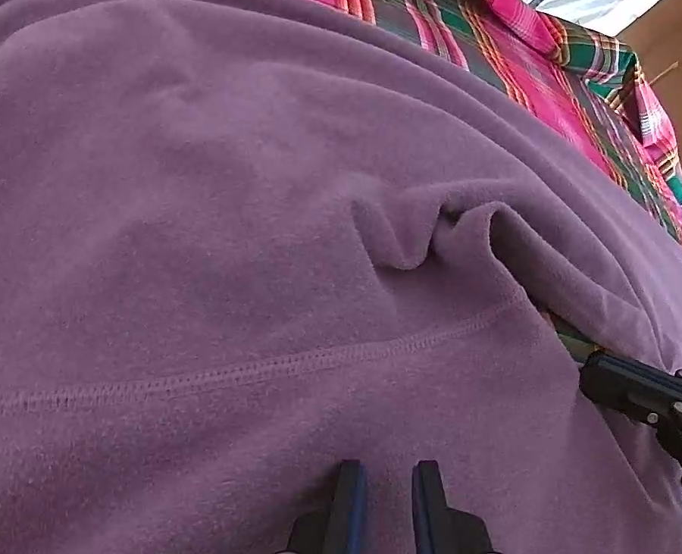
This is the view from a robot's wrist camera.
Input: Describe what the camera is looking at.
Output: A soft purple cloth with a stitched seam and a bunched-up fold fills most of the view. Behind it, at the upper right, is a brightly coloured plaid fabric. Dark gripper fingers show at the bottom, and another black mechanical part reaches in from the right.
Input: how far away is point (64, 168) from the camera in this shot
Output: Around 4.8 inches.
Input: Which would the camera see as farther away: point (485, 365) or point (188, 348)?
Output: Point (485, 365).
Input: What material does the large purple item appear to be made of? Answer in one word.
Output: Fleece
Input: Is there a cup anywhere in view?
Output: No, there's no cup.
